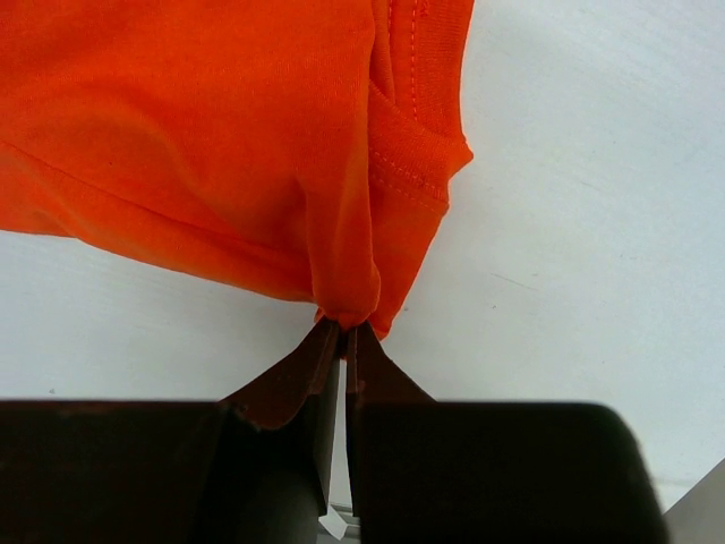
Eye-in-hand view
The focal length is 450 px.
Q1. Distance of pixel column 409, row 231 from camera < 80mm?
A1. Nope.

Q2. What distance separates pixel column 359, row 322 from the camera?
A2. 137mm.

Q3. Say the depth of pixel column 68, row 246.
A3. 167mm.

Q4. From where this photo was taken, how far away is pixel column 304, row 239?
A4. 160mm.

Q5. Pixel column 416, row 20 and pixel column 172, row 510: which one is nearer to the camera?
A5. Pixel column 172, row 510.

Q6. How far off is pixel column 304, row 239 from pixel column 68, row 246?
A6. 91mm.

